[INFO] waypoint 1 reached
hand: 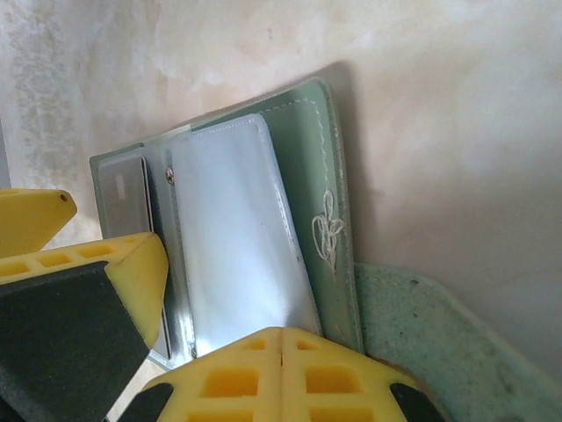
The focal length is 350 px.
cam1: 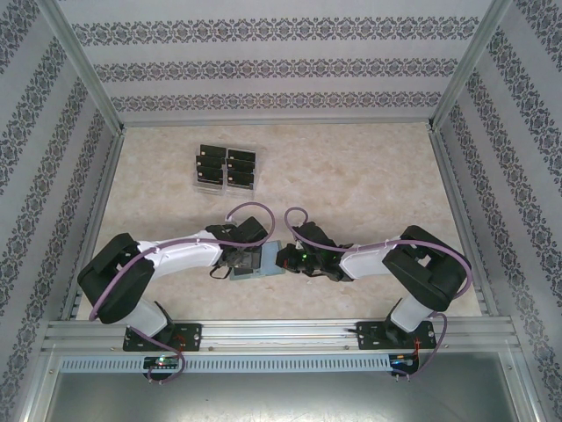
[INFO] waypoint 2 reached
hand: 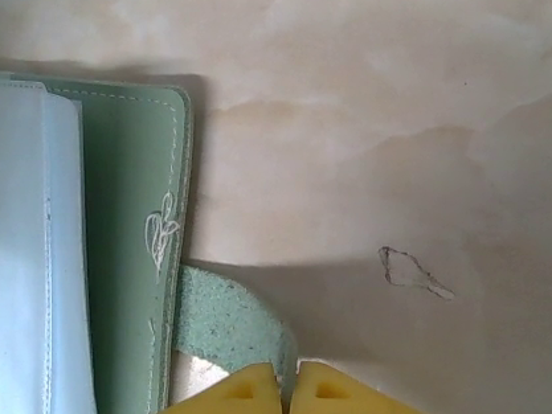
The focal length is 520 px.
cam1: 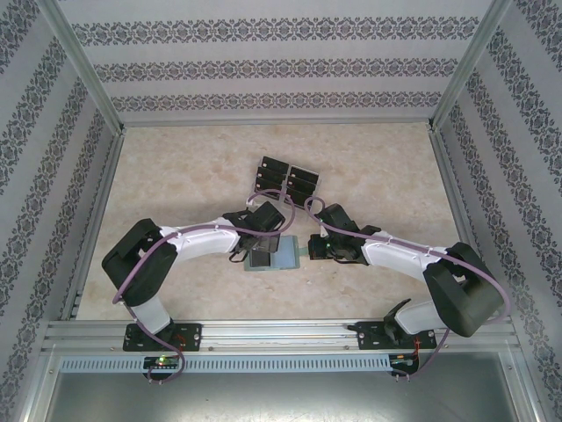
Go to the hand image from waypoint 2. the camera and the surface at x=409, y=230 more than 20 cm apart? no
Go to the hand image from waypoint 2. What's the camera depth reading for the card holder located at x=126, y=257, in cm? 13.0 cm
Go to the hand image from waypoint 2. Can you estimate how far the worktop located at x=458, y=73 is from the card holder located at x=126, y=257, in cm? 8.8 cm
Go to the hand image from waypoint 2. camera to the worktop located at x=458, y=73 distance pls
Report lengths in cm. 9.9 cm
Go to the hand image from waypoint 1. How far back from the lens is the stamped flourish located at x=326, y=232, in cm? 7.9 cm
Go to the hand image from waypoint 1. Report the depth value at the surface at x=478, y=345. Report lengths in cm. 6.3 cm
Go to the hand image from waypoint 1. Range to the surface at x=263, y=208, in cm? 9.0 cm
